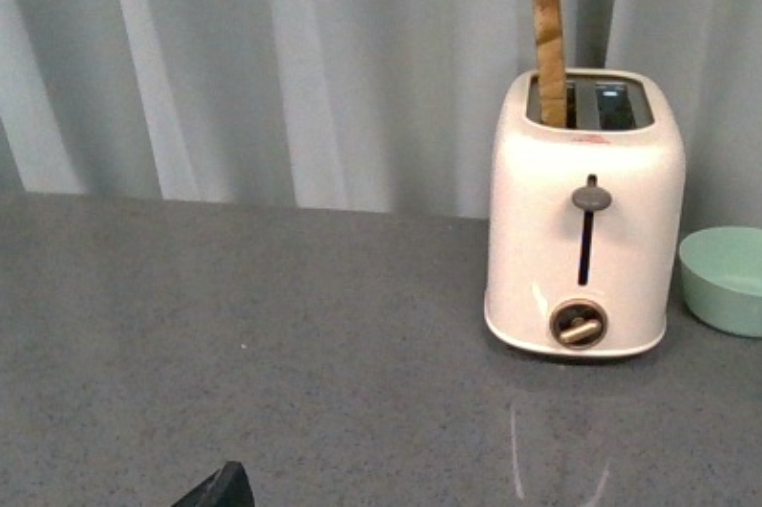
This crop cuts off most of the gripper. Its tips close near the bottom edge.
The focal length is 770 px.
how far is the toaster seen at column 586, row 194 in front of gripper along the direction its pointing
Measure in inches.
14.4in along the approach axis.

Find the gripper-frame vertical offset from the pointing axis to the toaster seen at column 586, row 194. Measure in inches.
Shift 3.5in down.

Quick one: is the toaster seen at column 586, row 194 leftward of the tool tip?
no

